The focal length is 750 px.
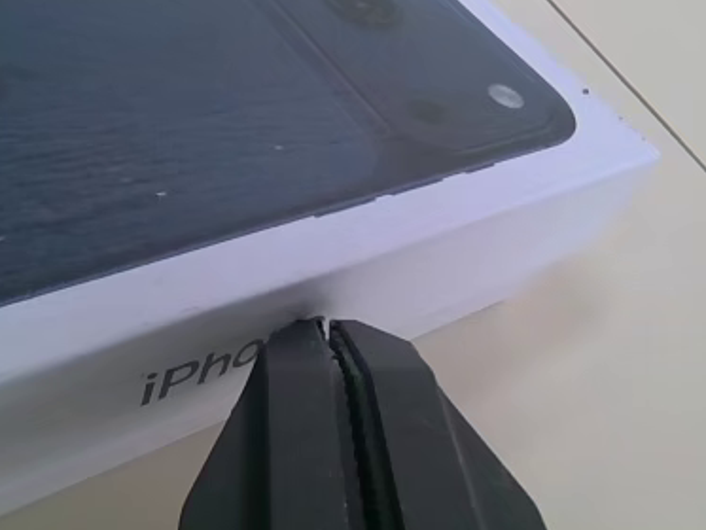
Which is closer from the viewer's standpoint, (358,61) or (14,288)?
(14,288)

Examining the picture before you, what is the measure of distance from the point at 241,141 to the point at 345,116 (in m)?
0.02

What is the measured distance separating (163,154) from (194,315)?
0.084 feet

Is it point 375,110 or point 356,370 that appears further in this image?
point 375,110

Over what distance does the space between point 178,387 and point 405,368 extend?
3.4 centimetres

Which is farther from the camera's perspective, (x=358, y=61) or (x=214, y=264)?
(x=358, y=61)

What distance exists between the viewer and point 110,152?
0.10m

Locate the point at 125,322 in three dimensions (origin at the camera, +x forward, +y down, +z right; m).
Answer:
(0.080, 0.006, -0.025)

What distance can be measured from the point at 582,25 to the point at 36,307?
248 mm

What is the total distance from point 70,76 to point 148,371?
0.04m

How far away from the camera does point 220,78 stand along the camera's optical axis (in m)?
0.11

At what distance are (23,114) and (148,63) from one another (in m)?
0.02

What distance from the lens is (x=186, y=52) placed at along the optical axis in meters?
0.11

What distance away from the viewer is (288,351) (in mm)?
88

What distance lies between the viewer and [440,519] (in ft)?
0.20

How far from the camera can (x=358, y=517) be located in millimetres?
65

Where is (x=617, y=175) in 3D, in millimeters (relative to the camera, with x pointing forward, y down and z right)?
(137, -15, 45)

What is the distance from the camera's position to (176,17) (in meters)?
0.12

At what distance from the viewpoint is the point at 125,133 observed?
9.8 centimetres

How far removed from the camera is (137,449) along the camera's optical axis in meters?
0.11

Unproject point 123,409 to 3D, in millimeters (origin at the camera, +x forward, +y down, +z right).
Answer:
(95, 19, -30)
